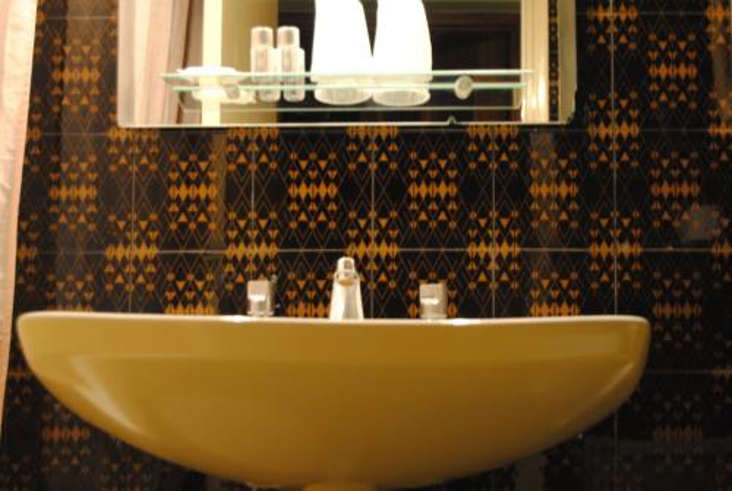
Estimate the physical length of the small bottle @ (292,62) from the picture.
Roughly 0.09 metres at its longest.
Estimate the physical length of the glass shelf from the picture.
Roughly 0.42 metres at its longest.
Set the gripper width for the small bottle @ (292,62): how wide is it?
Around 0.03 metres across.
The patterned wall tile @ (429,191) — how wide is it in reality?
0.16 metres
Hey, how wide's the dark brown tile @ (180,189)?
Somewhere near 0.15 metres.
